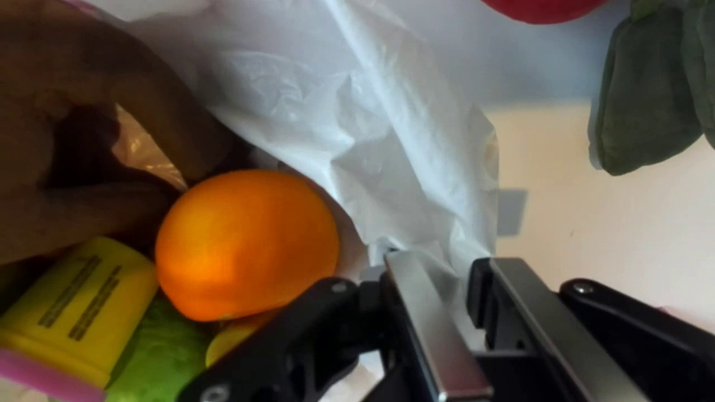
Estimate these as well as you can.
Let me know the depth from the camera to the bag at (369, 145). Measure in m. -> 0.164
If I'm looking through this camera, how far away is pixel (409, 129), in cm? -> 14.5
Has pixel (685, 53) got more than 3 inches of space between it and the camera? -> Yes.
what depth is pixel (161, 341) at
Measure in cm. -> 17.9
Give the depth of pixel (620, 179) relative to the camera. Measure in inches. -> 8.8
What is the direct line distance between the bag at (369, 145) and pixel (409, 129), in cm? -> 2.4
